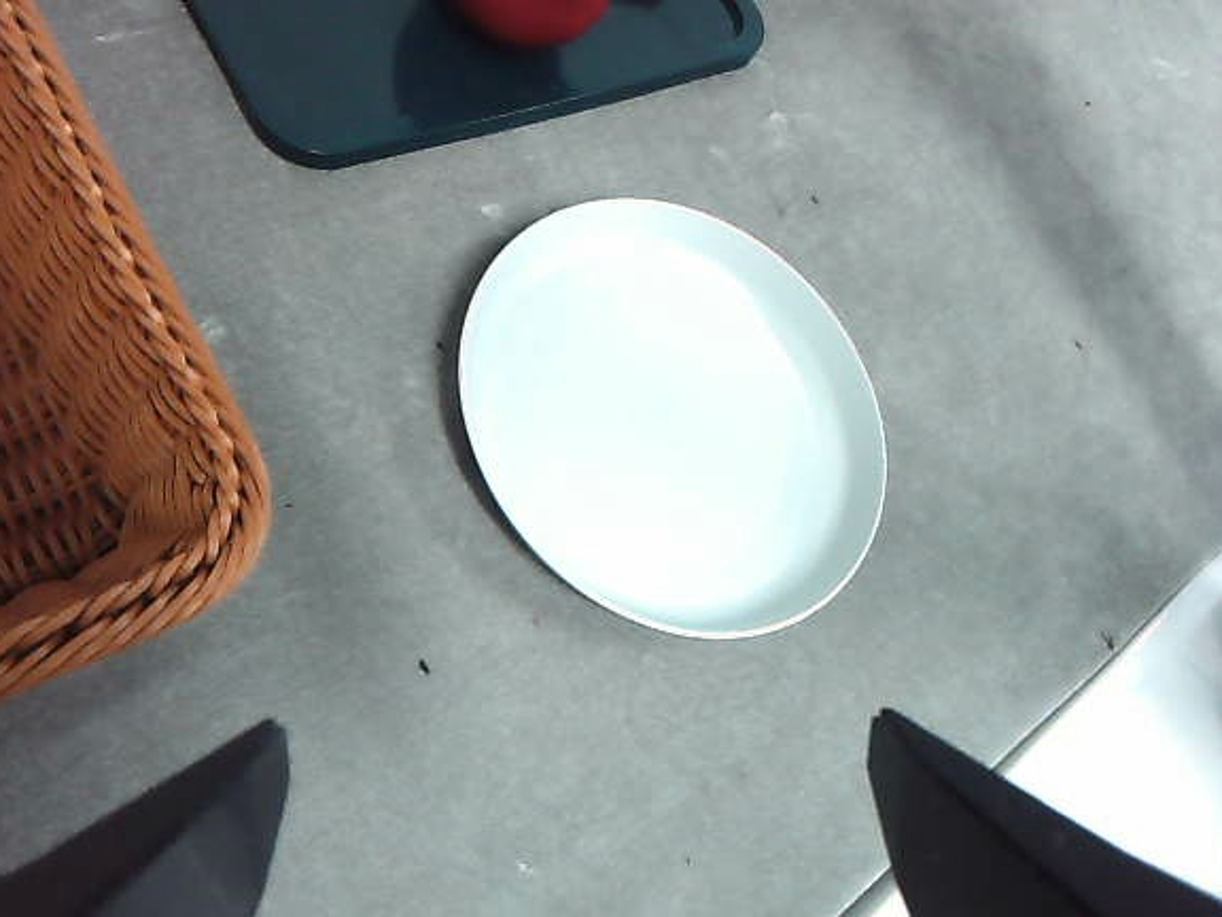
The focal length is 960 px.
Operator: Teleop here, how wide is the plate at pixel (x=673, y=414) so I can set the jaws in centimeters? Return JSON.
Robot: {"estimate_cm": 18.8}
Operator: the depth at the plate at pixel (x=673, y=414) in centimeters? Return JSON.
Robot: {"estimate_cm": 39.5}
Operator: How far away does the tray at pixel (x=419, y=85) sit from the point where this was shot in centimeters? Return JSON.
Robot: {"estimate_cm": 40.1}
